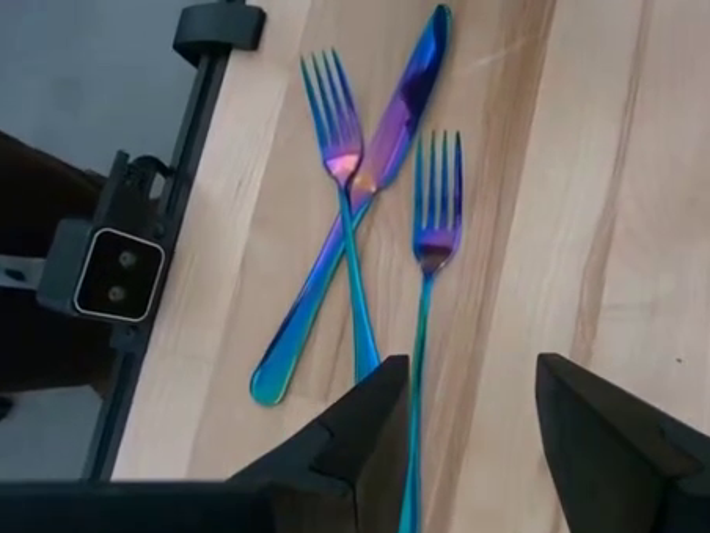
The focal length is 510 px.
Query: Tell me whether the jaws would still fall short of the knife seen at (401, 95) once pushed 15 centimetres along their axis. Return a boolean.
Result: True
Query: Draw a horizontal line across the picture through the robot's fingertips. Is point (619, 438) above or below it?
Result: Below
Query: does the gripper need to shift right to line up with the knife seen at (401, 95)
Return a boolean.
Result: False
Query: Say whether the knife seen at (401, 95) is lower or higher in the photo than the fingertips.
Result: Higher
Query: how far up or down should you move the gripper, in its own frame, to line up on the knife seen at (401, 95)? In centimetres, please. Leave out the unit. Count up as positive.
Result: 6
